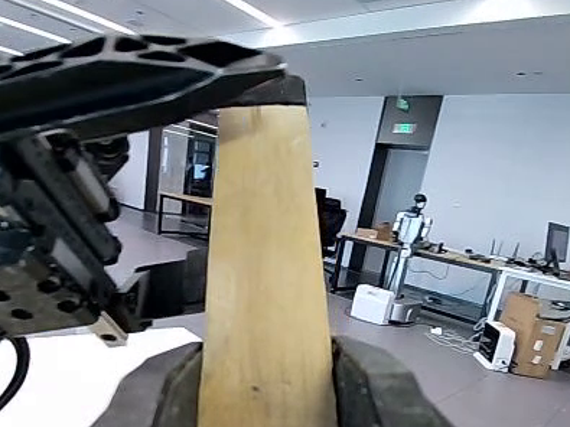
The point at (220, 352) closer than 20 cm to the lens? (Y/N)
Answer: Y.
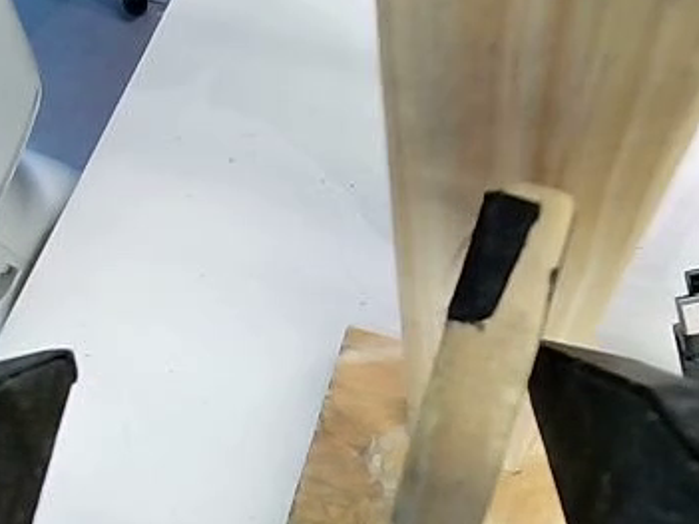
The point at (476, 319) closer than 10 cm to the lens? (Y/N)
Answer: Y.
